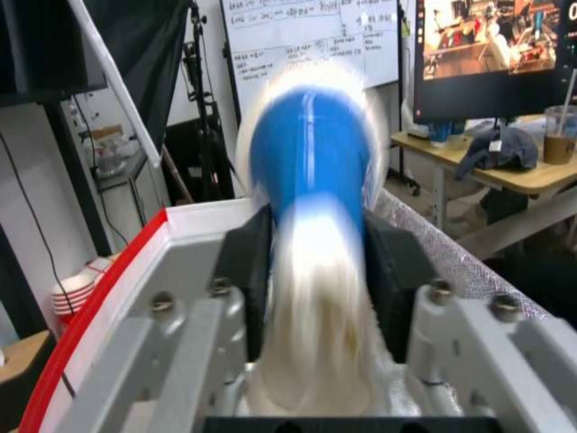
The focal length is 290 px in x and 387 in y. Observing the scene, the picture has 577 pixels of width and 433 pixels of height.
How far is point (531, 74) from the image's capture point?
1.041m

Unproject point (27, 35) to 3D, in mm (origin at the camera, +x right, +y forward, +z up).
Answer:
(-699, 776, 363)

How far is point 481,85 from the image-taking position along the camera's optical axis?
1097 mm

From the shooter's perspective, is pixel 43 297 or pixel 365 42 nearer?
pixel 43 297

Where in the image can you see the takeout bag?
(199, 211)

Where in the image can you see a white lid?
(316, 74)

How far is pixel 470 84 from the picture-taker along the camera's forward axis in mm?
1106

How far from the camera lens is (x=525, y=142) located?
0.988 m

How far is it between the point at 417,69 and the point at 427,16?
0.474ft

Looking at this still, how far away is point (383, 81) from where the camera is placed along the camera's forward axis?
8.987 feet

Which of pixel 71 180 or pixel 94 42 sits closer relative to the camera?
pixel 94 42

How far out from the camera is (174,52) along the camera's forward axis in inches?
45.18

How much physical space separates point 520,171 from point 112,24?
4.661ft

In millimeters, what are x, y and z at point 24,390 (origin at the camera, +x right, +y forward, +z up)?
(-479, 526, -238)

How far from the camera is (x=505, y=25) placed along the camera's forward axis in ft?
3.394

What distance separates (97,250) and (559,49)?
1827 millimetres

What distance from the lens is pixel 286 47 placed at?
7.688 ft

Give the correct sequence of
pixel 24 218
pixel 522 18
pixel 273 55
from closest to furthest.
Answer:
pixel 24 218, pixel 522 18, pixel 273 55

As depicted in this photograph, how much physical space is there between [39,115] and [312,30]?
1965 mm
